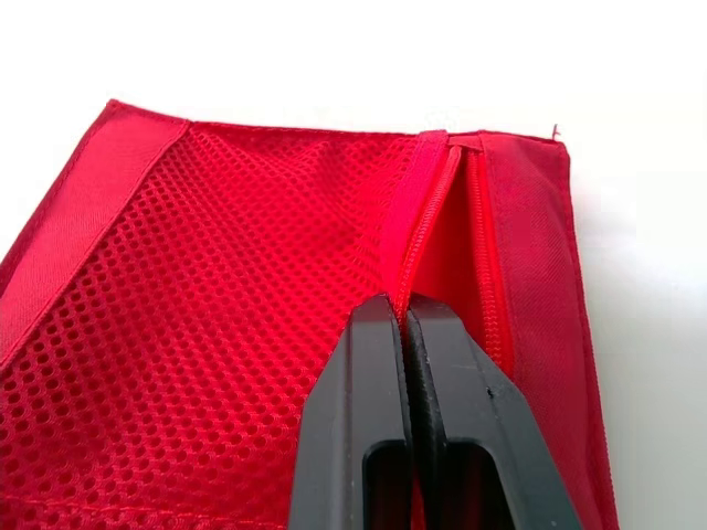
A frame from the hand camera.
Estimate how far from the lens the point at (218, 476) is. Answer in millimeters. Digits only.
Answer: 94
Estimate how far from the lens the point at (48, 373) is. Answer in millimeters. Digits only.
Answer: 108
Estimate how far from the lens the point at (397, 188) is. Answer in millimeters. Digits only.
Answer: 128
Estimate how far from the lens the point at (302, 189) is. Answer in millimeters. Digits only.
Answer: 142
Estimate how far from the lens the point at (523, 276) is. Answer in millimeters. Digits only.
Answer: 105
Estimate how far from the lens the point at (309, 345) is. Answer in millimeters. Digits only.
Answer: 111
